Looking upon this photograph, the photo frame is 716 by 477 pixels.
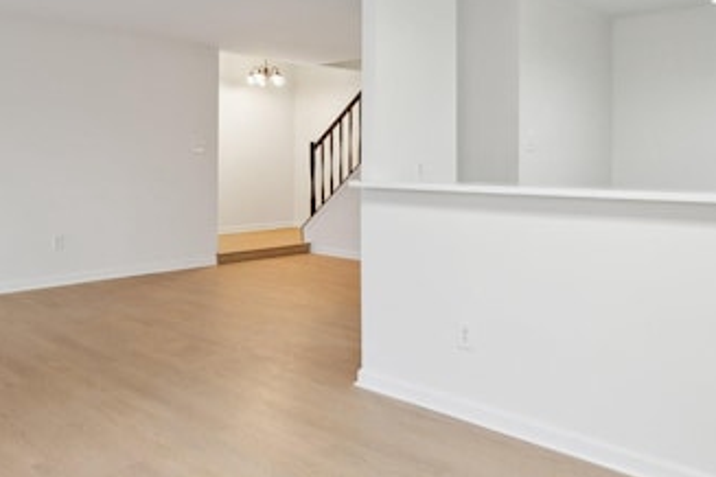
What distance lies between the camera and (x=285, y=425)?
2956 mm

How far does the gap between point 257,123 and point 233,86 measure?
0.70 metres

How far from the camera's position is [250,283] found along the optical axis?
619 centimetres

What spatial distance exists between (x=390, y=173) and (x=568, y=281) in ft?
3.60

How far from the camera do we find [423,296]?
10.6 ft

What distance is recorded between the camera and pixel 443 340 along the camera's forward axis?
10.4 ft

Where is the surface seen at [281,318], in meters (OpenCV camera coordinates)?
(-0.61, 0.60, 4.88)

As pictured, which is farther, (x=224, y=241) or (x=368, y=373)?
(x=224, y=241)

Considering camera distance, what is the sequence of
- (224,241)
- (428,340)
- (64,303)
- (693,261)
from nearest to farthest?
(693,261) → (428,340) → (64,303) → (224,241)

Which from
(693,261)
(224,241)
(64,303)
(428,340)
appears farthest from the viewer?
(224,241)

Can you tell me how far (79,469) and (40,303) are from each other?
10.3 feet

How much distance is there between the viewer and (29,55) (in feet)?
17.7

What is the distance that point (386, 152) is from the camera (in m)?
3.36

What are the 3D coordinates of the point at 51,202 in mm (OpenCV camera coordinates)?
(-2943, -354, 5733)

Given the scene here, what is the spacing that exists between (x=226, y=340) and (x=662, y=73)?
429cm

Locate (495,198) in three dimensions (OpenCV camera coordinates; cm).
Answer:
(63, -20, 294)

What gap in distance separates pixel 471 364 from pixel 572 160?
2787 millimetres

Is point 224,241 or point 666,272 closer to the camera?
point 666,272

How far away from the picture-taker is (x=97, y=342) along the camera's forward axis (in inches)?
163

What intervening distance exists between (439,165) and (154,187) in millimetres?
3895

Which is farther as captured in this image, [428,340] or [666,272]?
[428,340]

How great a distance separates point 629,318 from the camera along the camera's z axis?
2.61 metres

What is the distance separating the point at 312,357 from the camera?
3.95 meters
